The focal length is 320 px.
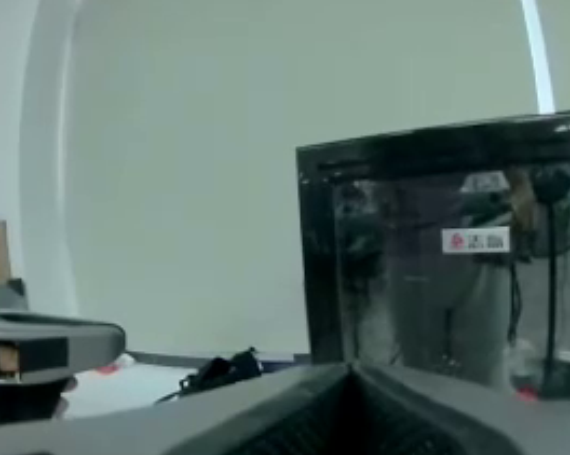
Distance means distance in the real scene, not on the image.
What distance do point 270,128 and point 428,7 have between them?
644 mm

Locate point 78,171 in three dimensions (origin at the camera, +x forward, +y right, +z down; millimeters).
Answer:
(1218, -820, -205)

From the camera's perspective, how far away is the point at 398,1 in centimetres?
84.9

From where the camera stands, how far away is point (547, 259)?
0.214m

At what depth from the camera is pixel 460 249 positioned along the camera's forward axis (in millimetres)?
257

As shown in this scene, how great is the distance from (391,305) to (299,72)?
86.7 cm

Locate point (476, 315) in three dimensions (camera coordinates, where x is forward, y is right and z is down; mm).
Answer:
(254, 166, 83)

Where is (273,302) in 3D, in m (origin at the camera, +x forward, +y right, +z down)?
(1.054, -0.041, 0.243)

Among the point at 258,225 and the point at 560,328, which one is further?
the point at 258,225

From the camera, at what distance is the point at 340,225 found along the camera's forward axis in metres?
0.326

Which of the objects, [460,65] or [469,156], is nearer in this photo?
[469,156]

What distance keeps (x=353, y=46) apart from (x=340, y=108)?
210 millimetres

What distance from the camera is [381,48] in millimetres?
884

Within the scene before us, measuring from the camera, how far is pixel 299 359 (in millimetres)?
1054

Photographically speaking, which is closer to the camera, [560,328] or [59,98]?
[560,328]

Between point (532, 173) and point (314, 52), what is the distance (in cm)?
89.4

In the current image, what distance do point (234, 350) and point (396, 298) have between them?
929 mm

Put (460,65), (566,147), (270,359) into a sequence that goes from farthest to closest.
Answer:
(270,359), (460,65), (566,147)

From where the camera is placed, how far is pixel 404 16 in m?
0.851

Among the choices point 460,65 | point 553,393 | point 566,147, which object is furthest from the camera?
point 460,65

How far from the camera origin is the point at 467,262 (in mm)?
255

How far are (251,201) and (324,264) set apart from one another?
722 mm

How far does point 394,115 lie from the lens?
2.946 ft
